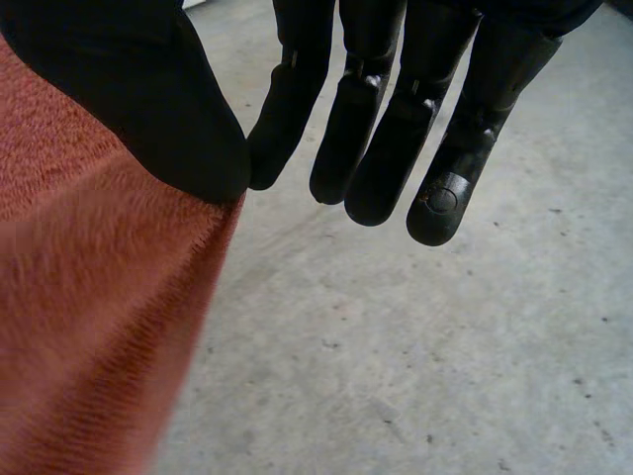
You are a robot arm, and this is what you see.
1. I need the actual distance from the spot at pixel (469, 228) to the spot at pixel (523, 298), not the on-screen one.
around 5.9 inches
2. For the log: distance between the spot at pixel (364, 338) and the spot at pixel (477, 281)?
around 8.9 inches
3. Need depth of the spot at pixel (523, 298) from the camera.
around 25.9 inches
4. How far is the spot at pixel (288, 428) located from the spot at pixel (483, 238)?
around 18.1 inches
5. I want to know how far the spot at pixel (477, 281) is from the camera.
around 26.0 inches
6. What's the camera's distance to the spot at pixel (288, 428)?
around 20.9 inches
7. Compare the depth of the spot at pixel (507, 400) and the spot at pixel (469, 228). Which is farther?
the spot at pixel (469, 228)
